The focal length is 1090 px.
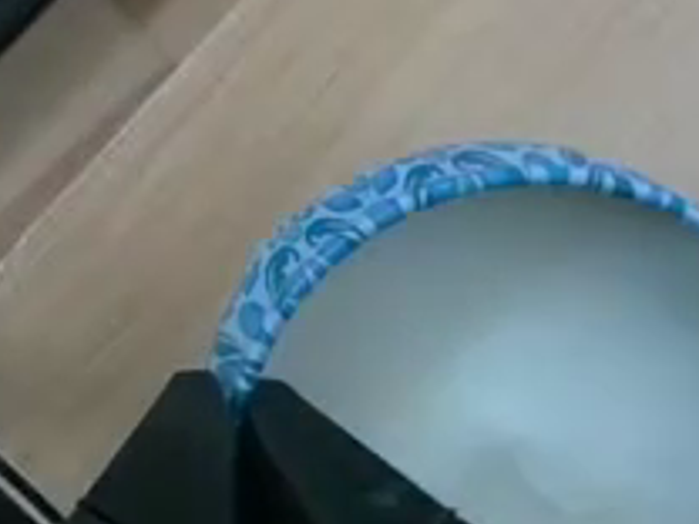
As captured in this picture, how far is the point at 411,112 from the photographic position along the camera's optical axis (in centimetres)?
15.6

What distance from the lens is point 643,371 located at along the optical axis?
0.403 feet

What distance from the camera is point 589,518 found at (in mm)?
123

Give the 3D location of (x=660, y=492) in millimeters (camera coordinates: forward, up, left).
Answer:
(123, -24, -32)

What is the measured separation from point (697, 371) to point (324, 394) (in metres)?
0.04

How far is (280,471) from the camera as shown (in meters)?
0.09

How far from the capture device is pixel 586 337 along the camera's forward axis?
0.12 meters

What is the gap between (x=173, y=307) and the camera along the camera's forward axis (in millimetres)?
153

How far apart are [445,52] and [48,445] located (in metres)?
0.08

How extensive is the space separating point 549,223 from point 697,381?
0.02m

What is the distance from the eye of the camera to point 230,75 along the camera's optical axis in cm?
15.3

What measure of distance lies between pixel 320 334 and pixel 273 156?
4.3cm

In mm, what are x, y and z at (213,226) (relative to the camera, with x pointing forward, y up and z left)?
(153, 5, 20)

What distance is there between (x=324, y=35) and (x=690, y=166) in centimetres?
5.3

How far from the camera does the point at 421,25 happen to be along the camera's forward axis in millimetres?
156

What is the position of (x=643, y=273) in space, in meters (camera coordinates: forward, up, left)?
(0.122, -0.001, -0.030)

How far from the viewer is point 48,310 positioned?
0.15 meters
